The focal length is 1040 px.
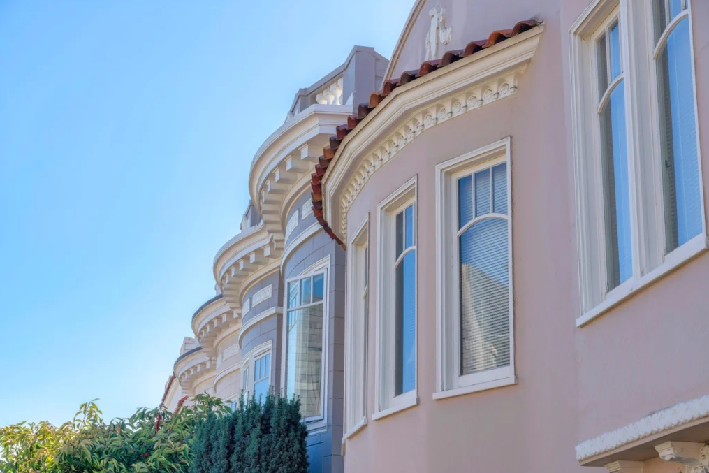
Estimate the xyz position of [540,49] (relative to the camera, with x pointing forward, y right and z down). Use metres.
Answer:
(9.26, 1.65, -1.66)

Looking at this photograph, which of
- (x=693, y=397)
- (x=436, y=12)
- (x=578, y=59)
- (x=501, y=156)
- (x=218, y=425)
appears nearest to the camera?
(x=693, y=397)

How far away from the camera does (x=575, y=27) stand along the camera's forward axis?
7.99 metres

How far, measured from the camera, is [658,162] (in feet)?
20.8

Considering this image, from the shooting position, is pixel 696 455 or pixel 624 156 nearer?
pixel 696 455

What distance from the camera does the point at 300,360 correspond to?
17.1m

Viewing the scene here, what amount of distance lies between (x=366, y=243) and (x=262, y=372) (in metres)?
8.17

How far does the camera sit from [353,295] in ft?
40.7

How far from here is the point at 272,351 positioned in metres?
18.9

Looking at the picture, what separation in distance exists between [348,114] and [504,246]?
762 cm

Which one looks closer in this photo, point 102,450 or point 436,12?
point 436,12

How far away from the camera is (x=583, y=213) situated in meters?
7.54

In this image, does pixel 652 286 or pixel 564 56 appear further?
pixel 564 56

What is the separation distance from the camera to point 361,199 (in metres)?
11.8

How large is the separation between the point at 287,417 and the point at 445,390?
5.67 meters

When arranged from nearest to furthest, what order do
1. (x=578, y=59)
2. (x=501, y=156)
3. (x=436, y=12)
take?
(x=578, y=59) → (x=501, y=156) → (x=436, y=12)

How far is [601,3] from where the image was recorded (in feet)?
24.5

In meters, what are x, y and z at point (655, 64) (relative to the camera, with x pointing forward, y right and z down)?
(6.56, 1.90, -1.08)

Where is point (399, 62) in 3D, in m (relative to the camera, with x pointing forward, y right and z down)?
(12.83, 0.55, -2.14)

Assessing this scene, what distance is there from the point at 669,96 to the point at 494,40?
3.27 metres

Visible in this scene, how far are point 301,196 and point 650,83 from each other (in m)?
11.3

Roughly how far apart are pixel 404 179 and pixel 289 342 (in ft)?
25.2

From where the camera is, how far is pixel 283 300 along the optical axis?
19.3 meters
